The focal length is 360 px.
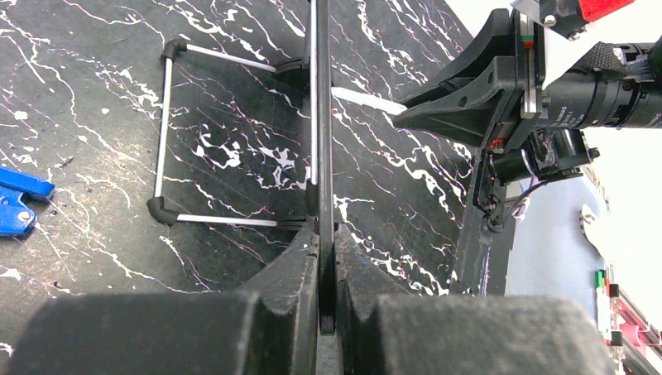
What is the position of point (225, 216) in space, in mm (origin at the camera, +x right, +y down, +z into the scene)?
(-89, 24, 302)

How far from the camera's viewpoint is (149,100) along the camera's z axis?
287 millimetres

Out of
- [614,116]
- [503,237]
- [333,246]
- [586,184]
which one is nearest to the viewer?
[333,246]

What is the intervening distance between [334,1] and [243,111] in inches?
8.88

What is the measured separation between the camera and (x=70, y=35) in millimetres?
264

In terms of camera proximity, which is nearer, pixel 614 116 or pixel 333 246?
pixel 333 246

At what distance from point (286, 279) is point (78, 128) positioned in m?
0.25

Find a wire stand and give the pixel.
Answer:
(165, 134)

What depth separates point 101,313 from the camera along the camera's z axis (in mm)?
32

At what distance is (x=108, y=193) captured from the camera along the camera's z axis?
0.833ft

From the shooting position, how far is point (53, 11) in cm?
26.1

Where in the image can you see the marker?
[364,101]

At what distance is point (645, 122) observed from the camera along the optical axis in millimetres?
235

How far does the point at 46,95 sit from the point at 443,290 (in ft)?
1.45

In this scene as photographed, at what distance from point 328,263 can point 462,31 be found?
0.68 metres

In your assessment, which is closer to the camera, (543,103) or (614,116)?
(543,103)

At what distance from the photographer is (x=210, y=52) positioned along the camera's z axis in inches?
12.98

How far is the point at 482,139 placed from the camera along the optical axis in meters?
0.29

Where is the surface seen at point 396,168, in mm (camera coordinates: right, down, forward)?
(83, -24, 452)
